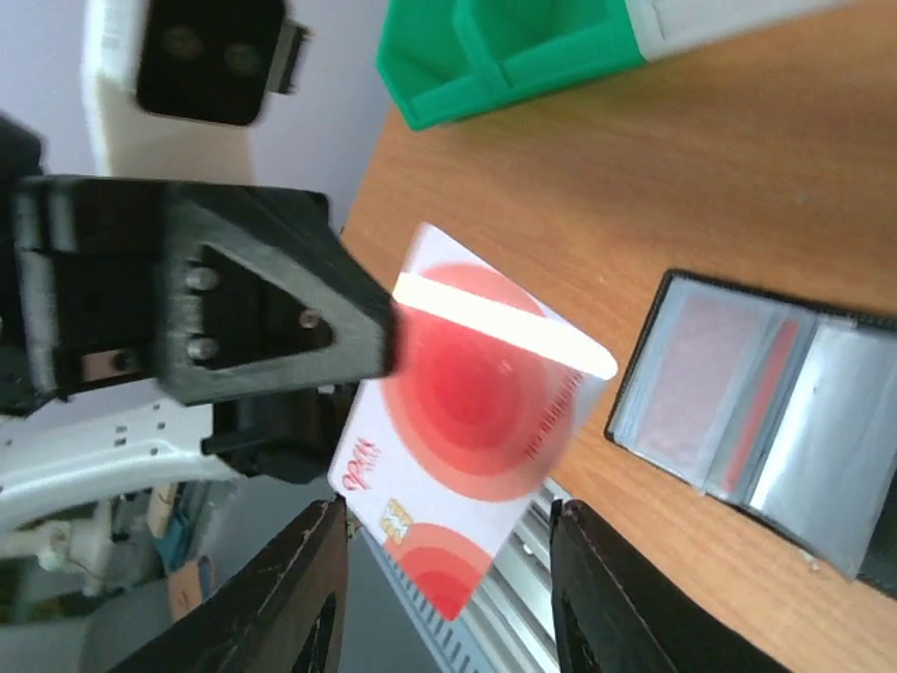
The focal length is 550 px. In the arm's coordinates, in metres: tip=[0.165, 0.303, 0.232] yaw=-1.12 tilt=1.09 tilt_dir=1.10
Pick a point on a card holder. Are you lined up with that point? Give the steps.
Card holder: pixel (730, 370)
Going straight down, the gripper lands at: (825, 526)
Offset right in the image ≈ -0.027 m
Offset up in the image ≈ 0.071 m
Image right, in the arm's axes = (cos(yaw), sin(yaw)) = (cos(-1.12), sin(-1.12)) = (0.436, -0.900)
Image up, in the arm's axes = (-sin(yaw), cos(yaw)) = (0.900, 0.436)
Move = offset right × image right + offset up × image up = -0.027 × (0.436, -0.900) + 0.071 × (0.900, 0.436) = (0.052, 0.055) m
New position = tip + move = (0.165, 0.303) + (0.052, 0.055) = (0.217, 0.358) m
Length of the move = √(0.052² + 0.055²) = 0.076 m
Lined up (within 0.02 m)? 0.076 ≥ 0.02, so no
